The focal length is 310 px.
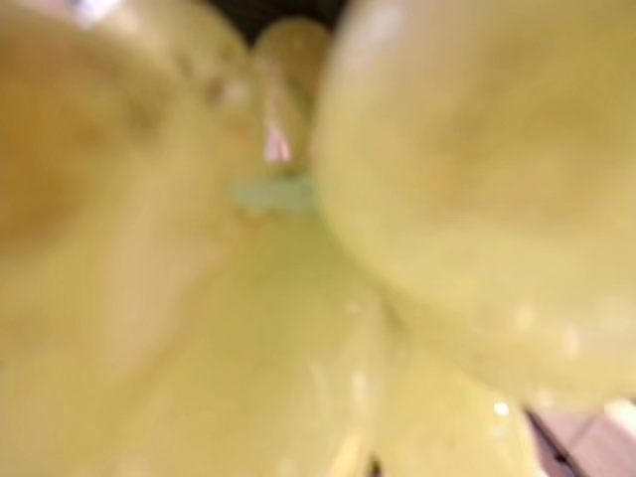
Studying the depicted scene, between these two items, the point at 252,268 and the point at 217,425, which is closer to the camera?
the point at 217,425

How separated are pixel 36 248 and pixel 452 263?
0.161m

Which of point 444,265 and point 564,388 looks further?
point 444,265

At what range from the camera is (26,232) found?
114 millimetres

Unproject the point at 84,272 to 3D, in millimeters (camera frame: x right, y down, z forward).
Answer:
(-93, 6, 120)

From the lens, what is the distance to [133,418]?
0.083m

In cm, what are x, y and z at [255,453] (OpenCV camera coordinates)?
(-1.5, 4.3, 6.8)

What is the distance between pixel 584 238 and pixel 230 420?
139mm

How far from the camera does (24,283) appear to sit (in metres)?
0.106

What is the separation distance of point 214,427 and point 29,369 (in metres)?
0.065

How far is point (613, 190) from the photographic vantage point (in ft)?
0.376

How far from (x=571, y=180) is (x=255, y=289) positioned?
0.413 feet

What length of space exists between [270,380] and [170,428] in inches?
1.17

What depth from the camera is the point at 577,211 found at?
0.395 feet

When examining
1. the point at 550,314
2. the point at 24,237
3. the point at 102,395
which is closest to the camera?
the point at 550,314

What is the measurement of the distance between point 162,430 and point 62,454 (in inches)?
1.18

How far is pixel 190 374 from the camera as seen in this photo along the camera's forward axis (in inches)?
3.25

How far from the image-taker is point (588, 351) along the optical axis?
6.8 centimetres

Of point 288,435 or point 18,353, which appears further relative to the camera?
point 18,353

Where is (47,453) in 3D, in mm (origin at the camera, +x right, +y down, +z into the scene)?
(-73, 52, 80)

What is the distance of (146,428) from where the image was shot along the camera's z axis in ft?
0.263

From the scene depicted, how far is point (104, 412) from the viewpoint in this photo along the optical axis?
86mm

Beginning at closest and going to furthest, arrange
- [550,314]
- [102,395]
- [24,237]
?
[550,314] → [102,395] → [24,237]
